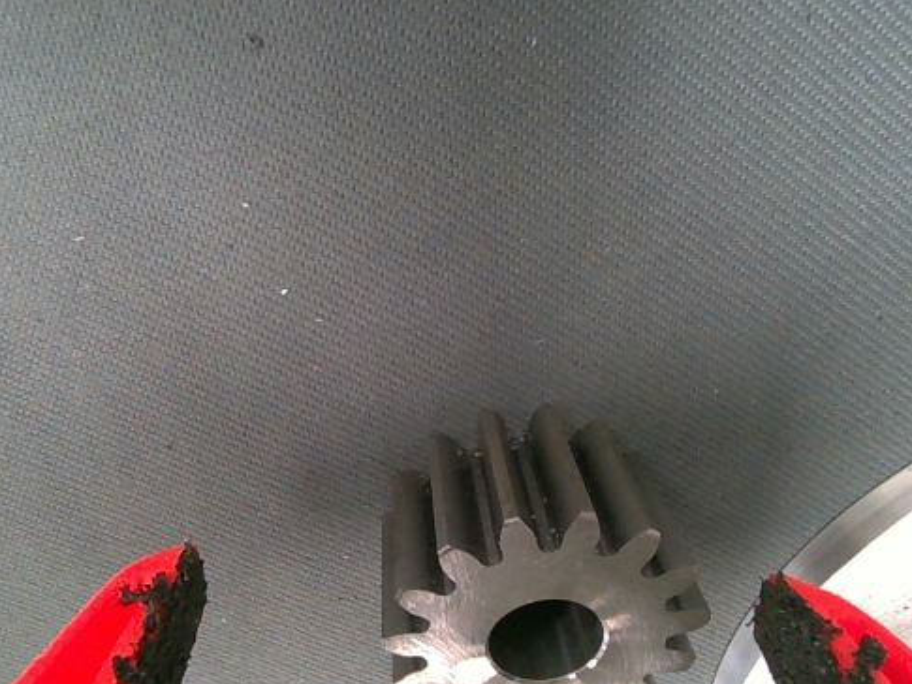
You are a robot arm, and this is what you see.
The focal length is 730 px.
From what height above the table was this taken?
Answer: 8.9 cm
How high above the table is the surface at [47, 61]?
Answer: 0.0 cm
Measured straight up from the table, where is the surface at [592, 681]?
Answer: 2.5 cm
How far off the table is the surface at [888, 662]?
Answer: 4.1 cm
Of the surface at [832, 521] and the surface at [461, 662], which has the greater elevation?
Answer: The surface at [461, 662]
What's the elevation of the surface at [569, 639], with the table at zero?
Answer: 2.1 cm
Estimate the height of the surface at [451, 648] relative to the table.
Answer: 2.5 cm
